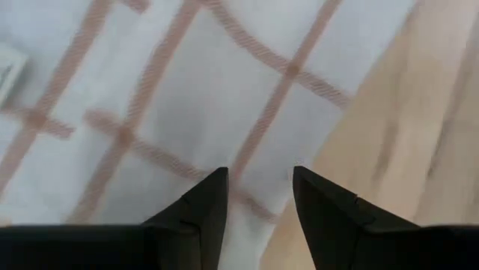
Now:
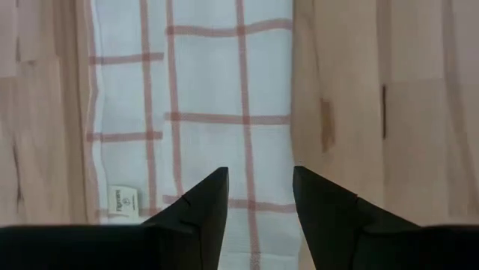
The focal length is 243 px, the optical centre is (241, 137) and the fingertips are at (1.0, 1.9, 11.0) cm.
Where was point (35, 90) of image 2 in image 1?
out of view
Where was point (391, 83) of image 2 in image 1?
[454, 121]
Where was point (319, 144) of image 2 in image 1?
[370, 178]
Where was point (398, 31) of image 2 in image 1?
out of view
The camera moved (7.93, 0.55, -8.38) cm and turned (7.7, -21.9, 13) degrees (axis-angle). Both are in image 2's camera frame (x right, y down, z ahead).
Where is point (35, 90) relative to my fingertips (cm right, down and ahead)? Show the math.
In image 1: out of view, so can't triangulate
Depth by eye ≈ 22.2 cm
Right of the camera ≈ -19.1 cm
Down from the camera ≈ -4.4 cm
From the fingertips = (right, down, depth) - fingertips = (-19.1, -4.4, 22.2) - (1.0, 1.9, 11.0) = (-20.1, -6.3, 11.2) cm
Would the fingertips close on that exact spot? no
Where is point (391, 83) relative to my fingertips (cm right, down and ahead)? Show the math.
In image 1: (454, 121)
Lens distortion: small
Corrected for the turn = (454, 121) rotated by (-7.7, 21.9, -13) degrees = (696, 62)
Shift in x = 696 - 391 = 305 px
Pixels from centre = 696 - 241 = 455 px
Depth = (focal length × move right - pixels from centre × move ahead) / shift = (243 × 7.93 - 455 × (-8.38)) / 305 = (1926.99 - (-3812.9)) / 305 = 5739.89 / 305 = 18.8 cm
Right of the camera ≈ 11.8 cm
Down from the camera ≈ -4.2 cm
From the fingertips = (right, down, depth) - fingertips = (11.8, -4.2, 18.8) - (1.0, 1.9, 11.0) = (10.8, -6.1, 7.8) cm
Would the fingertips close on that exact spot? no
